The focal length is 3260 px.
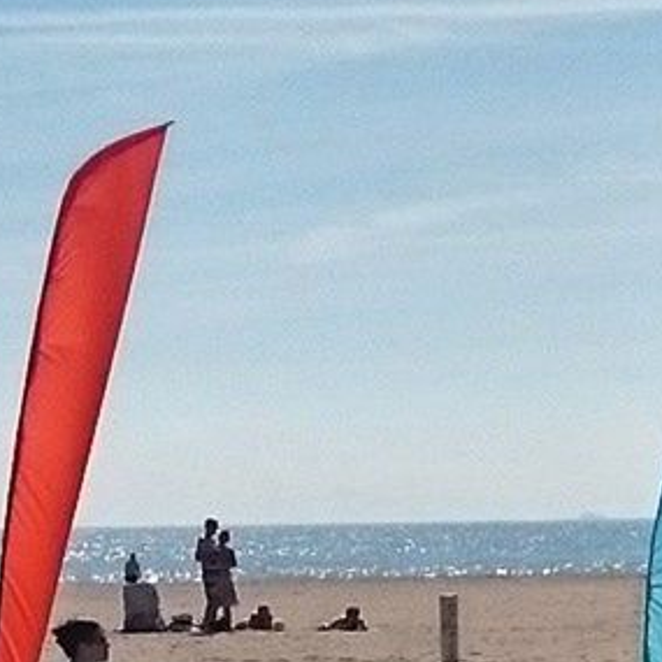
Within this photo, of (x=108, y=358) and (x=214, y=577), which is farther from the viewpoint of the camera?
(x=214, y=577)

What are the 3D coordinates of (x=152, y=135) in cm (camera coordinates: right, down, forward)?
(-83, -91, 1520)

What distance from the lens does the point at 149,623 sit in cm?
4031

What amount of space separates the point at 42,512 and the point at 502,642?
2656cm

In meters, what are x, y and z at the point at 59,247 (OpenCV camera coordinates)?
(-1.26, -0.39, 15.15)

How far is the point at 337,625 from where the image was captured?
143 feet

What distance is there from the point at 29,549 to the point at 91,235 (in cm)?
148

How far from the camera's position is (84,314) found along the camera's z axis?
15118 mm

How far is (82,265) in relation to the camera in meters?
15.1

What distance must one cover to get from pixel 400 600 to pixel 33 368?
49.2 meters

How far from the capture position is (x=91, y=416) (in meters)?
15.0

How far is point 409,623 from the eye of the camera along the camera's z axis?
160ft

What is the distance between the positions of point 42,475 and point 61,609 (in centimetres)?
4808

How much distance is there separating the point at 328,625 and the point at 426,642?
14.4 feet

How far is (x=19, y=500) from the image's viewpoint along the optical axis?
1514 cm

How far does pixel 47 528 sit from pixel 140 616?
82.9 ft

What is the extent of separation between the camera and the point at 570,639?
41584 mm

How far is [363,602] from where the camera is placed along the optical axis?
62492 mm

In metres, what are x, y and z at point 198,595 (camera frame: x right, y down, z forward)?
(-2.96, 5.93, 73.04)
